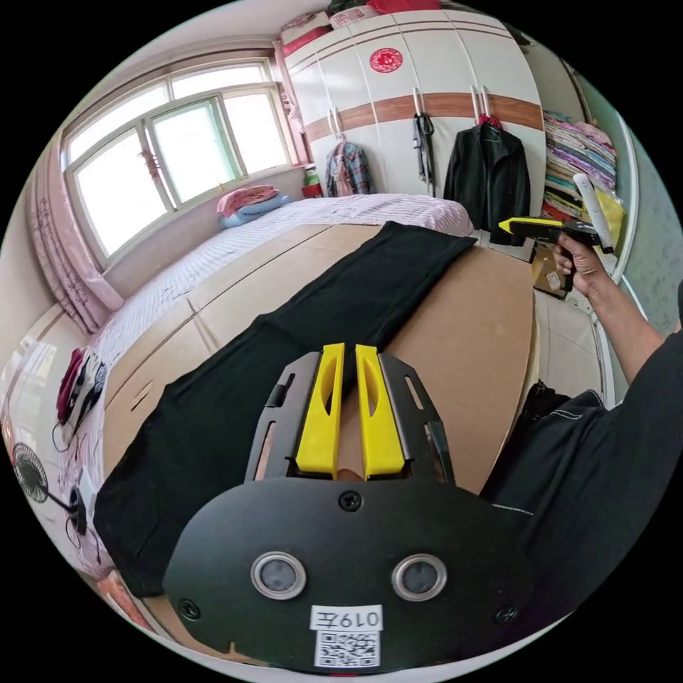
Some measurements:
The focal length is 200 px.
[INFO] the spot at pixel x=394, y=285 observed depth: 51.5 centimeters
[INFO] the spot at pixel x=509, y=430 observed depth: 24.9 centimeters
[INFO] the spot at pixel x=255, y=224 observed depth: 189.4 centimeters
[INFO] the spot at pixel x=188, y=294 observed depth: 89.4 centimeters
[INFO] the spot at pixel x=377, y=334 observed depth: 40.8 centimeters
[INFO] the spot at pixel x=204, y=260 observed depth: 147.1 centimeters
